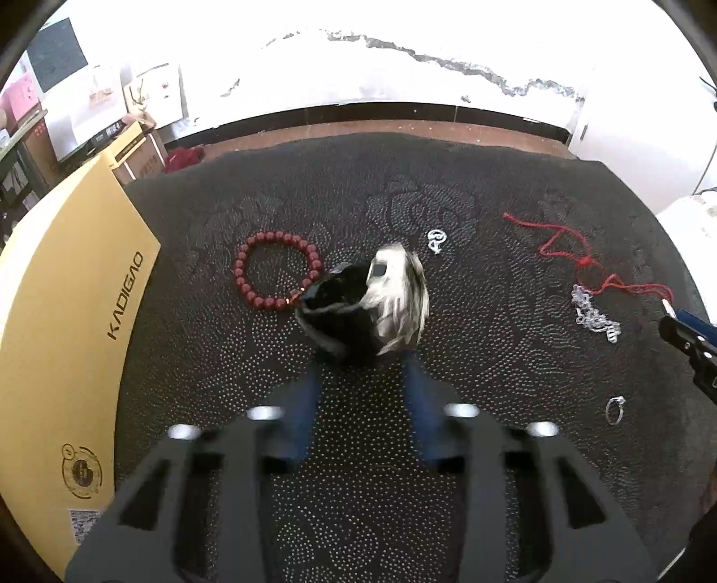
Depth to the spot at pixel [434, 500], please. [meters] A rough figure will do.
0.10 meters
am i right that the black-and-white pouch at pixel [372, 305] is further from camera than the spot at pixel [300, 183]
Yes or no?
no
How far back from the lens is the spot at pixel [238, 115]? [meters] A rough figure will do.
1.14 meters
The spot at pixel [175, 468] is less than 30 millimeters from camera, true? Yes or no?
no
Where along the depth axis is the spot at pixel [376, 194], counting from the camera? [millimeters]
220 millimeters
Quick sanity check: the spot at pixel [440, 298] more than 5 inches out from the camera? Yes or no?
yes
